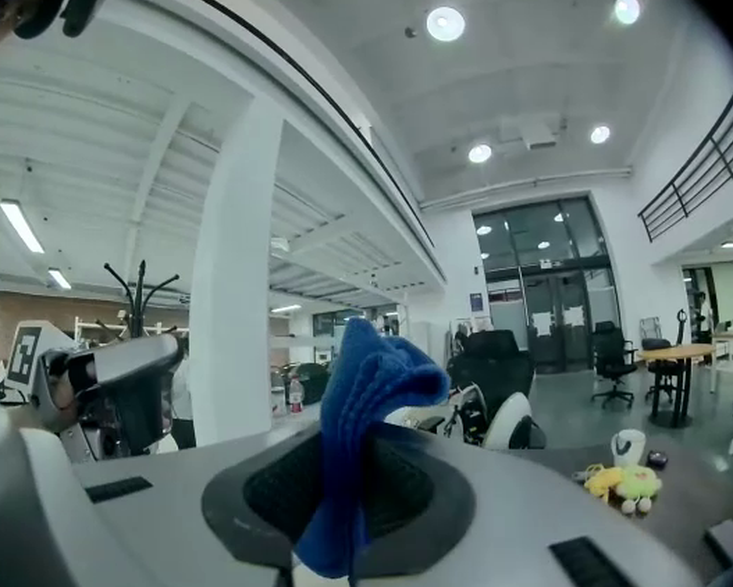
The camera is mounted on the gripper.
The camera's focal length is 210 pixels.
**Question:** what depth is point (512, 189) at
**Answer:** 15.8 feet

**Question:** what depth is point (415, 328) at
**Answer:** 17.8 feet

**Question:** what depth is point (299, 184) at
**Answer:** 6.2 feet

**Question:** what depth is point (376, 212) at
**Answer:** 6.7 feet

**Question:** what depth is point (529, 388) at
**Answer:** 3.2 feet

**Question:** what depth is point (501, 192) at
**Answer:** 16.3 feet

